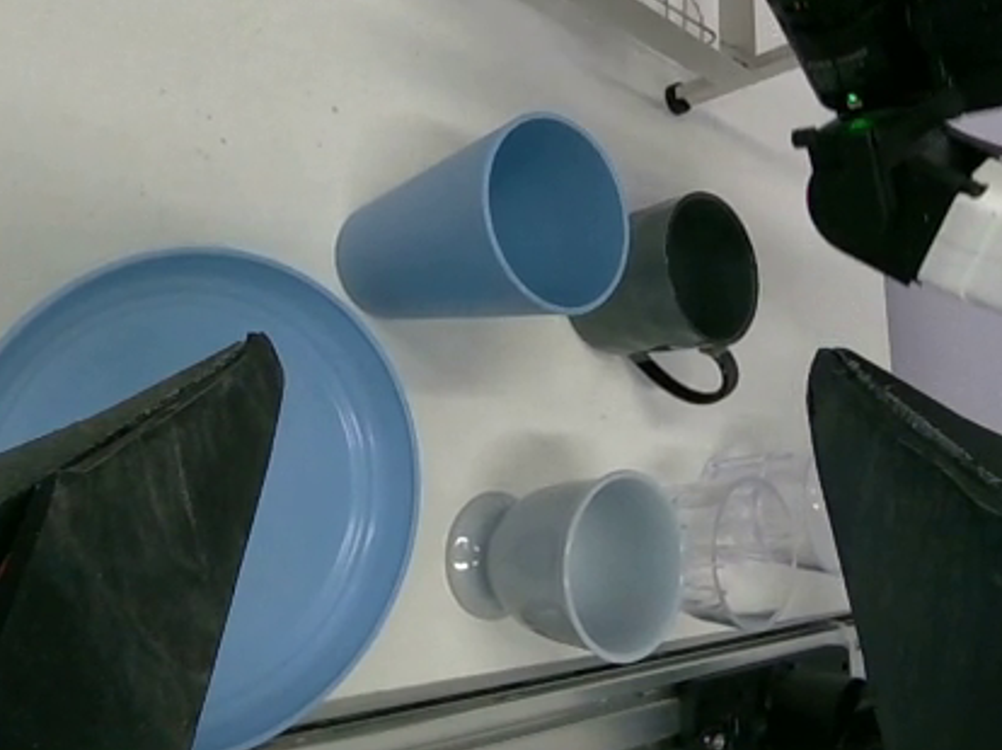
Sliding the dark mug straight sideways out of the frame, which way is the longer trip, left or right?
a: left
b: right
a: left
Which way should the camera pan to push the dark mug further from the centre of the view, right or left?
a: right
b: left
b: left
